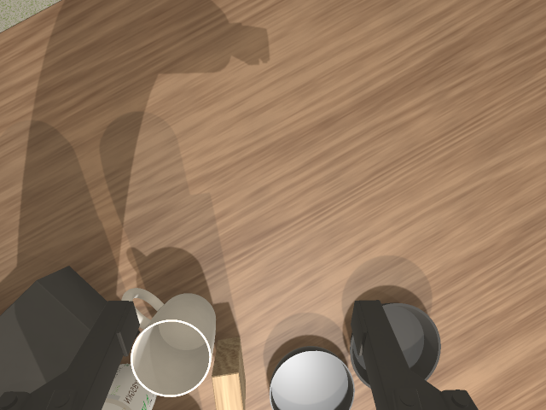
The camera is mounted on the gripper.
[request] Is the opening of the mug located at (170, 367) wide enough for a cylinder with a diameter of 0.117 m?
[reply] no
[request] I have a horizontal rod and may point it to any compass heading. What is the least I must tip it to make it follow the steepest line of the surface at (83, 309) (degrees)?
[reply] approximately 90°
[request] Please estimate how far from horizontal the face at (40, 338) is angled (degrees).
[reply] approximately 0°
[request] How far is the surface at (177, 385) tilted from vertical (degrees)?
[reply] approximately 0°
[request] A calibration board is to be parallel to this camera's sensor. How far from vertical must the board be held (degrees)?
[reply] approximately 85°
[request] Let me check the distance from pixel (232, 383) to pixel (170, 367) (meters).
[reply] approximately 0.074 m
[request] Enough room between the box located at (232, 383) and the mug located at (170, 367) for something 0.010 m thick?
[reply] no
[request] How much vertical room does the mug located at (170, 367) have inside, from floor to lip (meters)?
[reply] approximately 0.081 m
